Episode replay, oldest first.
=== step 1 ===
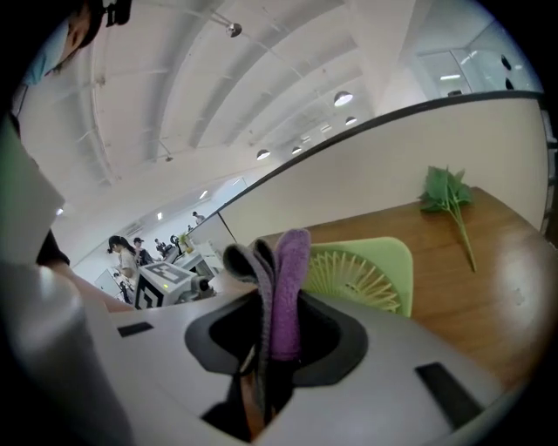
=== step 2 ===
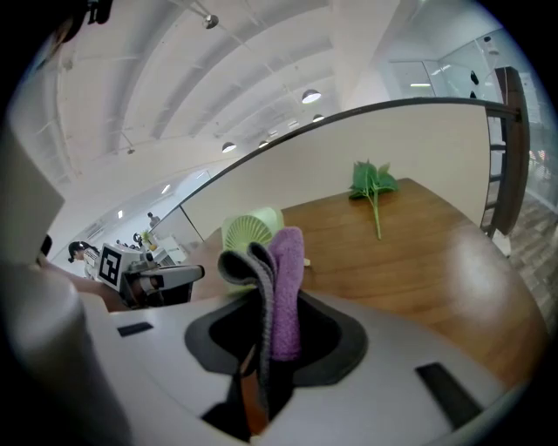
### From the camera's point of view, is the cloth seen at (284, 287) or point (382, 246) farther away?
Point (382, 246)

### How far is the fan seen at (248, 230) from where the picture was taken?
Approximately 19 cm

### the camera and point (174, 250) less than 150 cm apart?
Yes

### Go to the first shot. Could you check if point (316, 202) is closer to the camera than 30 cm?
No

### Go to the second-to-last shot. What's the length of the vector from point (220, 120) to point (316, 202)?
Approximately 426 cm

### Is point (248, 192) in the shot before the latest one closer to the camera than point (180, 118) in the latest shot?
Yes

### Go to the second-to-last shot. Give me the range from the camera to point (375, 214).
Approximately 37 cm

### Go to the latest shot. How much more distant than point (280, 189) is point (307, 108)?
Approximately 329 cm

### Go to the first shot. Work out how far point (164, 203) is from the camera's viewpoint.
Approximately 318 cm

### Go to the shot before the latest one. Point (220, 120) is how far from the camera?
Approximately 300 cm

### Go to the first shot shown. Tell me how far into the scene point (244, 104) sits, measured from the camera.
Approximately 283 cm

